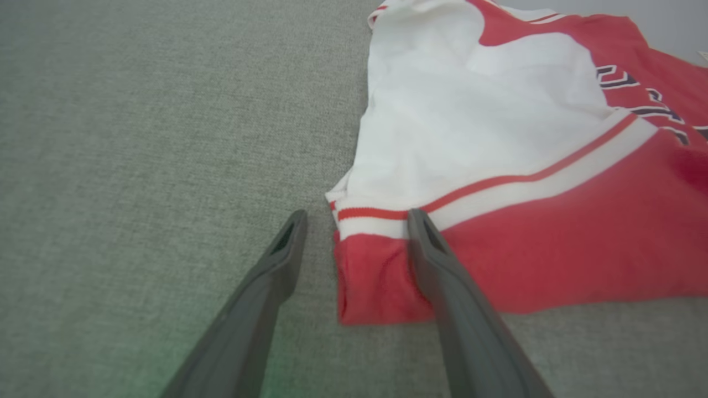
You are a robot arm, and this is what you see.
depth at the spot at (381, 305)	9.6 cm
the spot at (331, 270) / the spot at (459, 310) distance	4.7 cm
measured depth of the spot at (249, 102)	12.8 cm
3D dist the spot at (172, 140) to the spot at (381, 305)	11.1 cm
